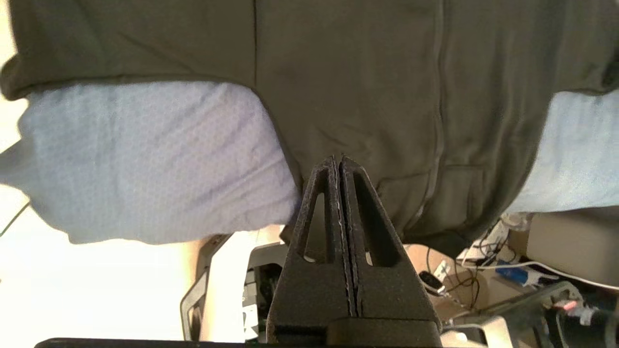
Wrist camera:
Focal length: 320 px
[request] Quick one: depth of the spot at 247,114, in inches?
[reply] 14.1 inches.
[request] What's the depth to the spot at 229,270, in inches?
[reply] 30.8 inches.
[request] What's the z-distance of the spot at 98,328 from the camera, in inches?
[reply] 35.0 inches.
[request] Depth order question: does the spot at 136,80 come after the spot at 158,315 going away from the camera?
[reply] No.
